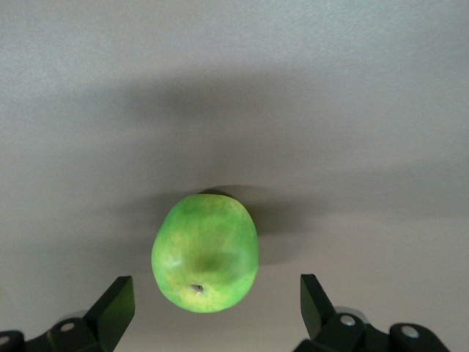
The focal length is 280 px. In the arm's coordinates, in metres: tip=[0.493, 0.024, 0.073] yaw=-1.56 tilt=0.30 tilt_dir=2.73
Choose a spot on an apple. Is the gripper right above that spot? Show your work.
Apple: pixel (206, 248)
Where the gripper would land: (221, 264)
Gap right in the picture: about -0.010 m
Gap up in the picture: about 0.008 m
Picture right, in the arm's axes = (cos(yaw), sin(yaw)) = (cos(-1.56), sin(-1.56)) = (0.011, -1.000)
Picture up, in the arm's axes = (-sin(yaw), cos(yaw)) = (1.000, 0.011)
Move = gap right * picture right + gap up * picture up = -0.010 * (0.011, -1.000) + 0.008 * (1.000, 0.011) = (0.008, 0.010) m
Target = tip + move = (0.493, 0.024) + (0.008, 0.010) = (0.501, 0.034) m
Length of the move = sqrt(0.008^2 + 0.010^2) = 0.013 m
Lined up (within 0.02 m)? 0.013 < 0.02, so yes
